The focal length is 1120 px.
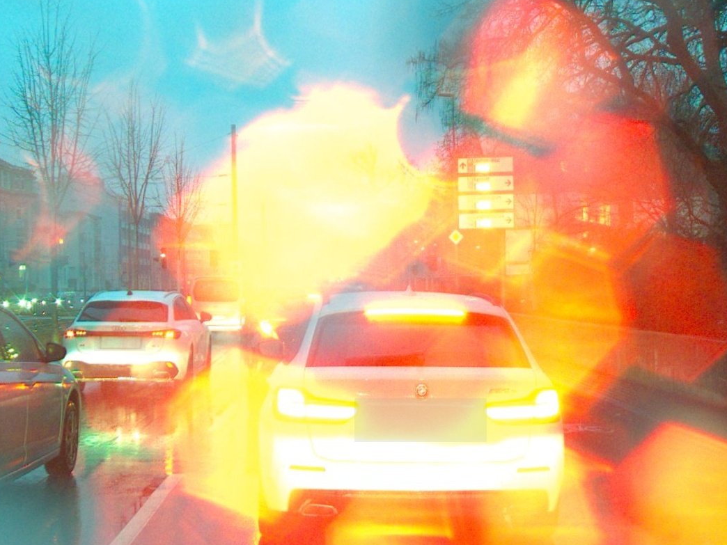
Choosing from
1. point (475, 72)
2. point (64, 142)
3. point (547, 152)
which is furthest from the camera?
point (547, 152)

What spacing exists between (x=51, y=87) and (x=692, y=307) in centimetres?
1389

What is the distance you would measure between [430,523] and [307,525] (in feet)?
2.15

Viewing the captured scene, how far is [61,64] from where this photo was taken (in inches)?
956

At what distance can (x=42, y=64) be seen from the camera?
23979 mm

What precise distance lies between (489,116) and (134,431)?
17607 mm

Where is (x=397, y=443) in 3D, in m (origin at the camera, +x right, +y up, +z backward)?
(0.19, -0.88, -6.10)

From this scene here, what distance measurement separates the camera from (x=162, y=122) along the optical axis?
112 ft

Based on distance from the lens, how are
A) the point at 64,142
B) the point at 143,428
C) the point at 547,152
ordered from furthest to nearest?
1. the point at 547,152
2. the point at 64,142
3. the point at 143,428

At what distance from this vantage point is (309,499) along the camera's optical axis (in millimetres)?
6030

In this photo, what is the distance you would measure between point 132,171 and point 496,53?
11660 mm

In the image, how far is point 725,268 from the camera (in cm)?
1816

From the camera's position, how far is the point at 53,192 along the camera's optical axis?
23990 mm

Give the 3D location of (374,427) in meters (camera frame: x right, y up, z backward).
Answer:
(0.06, -0.81, -6.11)

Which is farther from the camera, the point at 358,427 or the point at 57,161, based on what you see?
the point at 57,161

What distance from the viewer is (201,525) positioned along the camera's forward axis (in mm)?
6005

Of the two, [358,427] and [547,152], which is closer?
[358,427]

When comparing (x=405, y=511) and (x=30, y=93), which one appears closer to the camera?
(x=405, y=511)

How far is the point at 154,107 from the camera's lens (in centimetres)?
3403

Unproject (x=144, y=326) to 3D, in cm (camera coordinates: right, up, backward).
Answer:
(-304, -72, -1560)

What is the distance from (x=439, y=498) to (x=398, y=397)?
56 cm

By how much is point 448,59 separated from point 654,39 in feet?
46.2

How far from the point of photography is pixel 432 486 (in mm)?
6052
